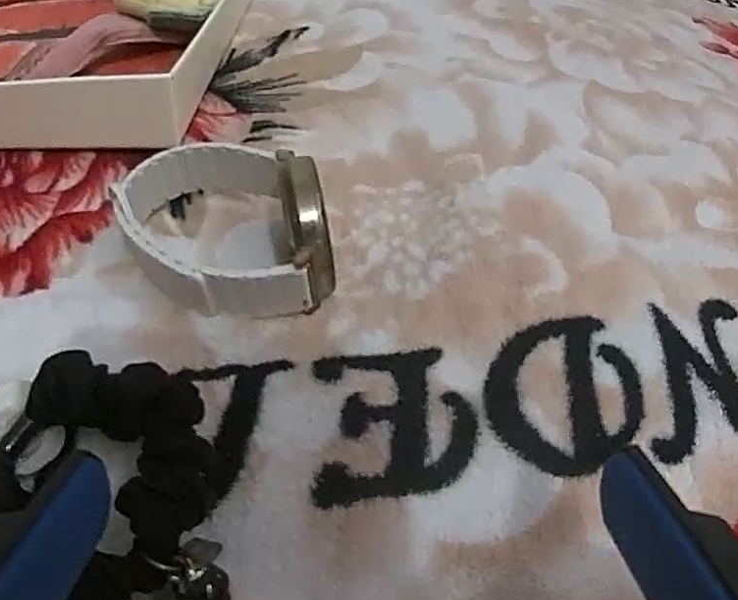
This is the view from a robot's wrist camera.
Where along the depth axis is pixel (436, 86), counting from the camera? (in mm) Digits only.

279

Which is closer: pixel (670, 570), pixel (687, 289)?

pixel (670, 570)

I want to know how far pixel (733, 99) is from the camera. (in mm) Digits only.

308

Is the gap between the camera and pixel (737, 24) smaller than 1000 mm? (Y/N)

Y

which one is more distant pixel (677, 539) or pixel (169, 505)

pixel (169, 505)

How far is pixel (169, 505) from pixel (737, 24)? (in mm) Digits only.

580

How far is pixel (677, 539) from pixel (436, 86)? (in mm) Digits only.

244

